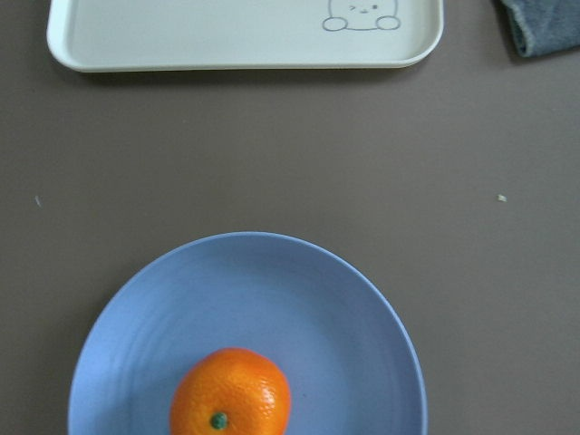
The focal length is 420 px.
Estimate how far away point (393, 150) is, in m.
0.312
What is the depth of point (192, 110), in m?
0.327
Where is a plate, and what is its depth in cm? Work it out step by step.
Position in the image: (273, 294)
Endpoints: (90, 333), (406, 333)
Apparent size = 406 - 90 = 316 px
True size ≈ 19.9 cm
Depth = focal length * true size / apparent size = 420 * 19.9 / 316 = 26.4 cm
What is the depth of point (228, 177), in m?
0.316
